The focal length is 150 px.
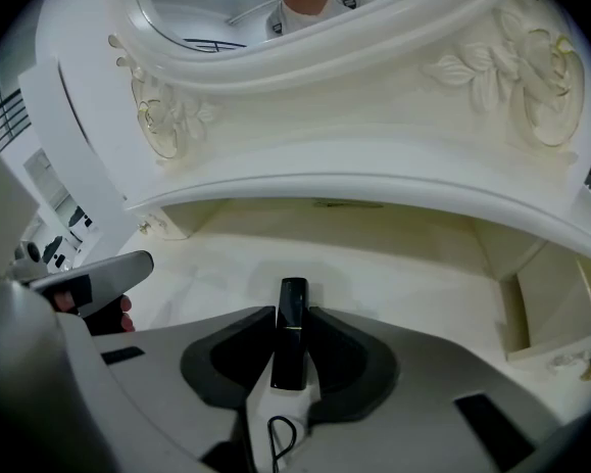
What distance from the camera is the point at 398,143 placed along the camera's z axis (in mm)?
77

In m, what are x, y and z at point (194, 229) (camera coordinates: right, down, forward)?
(-0.164, -0.011, 0.224)

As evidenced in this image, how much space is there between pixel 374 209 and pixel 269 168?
141 mm

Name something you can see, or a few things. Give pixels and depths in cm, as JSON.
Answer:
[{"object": "slim black tube", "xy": [294, 294], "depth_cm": 11.3}, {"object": "vanity", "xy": [407, 268], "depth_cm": 11.6}]

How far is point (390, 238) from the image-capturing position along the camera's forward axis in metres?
0.140

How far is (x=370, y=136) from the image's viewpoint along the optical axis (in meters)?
0.097

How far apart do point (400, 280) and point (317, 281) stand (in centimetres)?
7.0

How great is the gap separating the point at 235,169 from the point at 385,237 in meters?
0.147

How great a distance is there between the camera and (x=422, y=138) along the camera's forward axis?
0.081 meters

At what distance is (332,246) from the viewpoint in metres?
0.150

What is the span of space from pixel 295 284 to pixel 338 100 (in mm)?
171

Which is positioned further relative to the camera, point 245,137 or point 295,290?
point 245,137

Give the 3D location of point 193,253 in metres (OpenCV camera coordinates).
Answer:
(-0.143, 0.025, 0.193)

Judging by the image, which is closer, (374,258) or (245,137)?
(374,258)

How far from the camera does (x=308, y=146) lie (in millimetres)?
99

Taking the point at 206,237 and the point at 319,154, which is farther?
the point at 206,237

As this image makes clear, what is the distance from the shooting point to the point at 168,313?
13.6 cm

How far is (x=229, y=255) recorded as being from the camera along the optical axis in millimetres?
175
